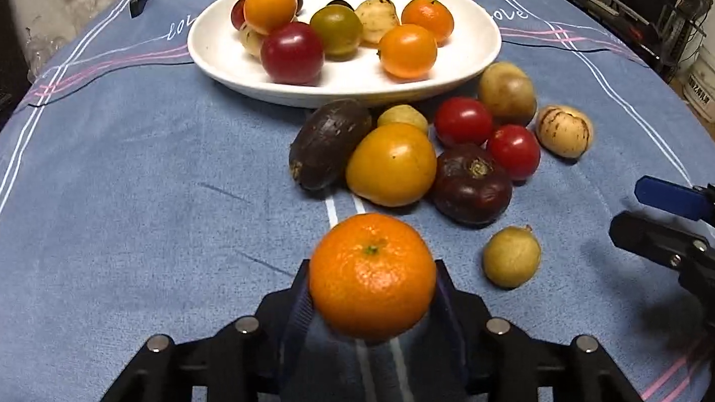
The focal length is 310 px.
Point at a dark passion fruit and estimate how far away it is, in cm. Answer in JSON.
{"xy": [472, 185], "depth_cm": 13.3}
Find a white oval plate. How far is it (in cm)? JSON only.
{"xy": [219, 54], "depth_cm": 20.8}
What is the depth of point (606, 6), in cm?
80.2
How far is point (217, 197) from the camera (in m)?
0.144
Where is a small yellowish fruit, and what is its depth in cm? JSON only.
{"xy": [511, 257], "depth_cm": 11.3}
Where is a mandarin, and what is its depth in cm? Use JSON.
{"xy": [372, 276], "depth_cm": 9.1}
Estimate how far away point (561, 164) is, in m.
0.173
